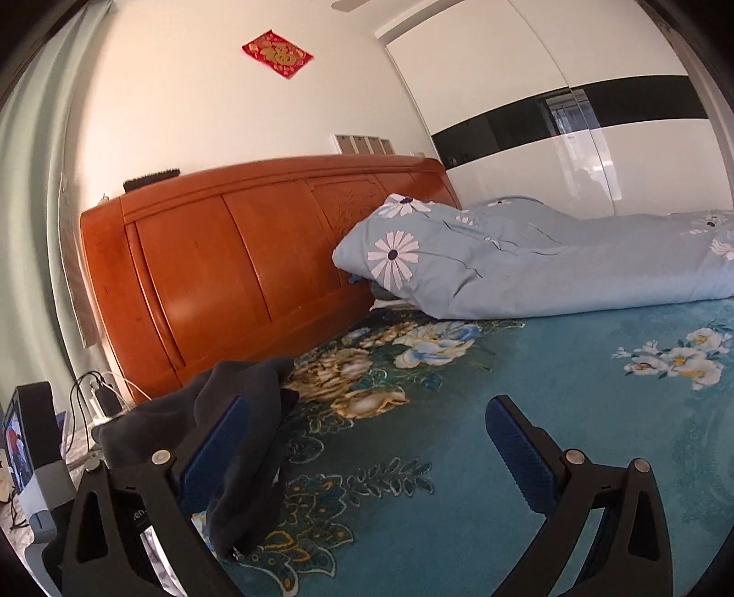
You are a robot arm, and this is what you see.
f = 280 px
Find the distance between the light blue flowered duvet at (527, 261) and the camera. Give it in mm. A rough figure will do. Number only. 629
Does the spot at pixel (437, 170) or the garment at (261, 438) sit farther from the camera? spot at pixel (437, 170)
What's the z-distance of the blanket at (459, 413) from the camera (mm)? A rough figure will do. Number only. 321
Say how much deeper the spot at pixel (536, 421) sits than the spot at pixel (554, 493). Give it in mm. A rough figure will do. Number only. 195
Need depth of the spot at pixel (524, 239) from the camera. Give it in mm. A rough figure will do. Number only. 775
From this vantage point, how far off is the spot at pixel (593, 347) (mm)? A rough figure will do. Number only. 311
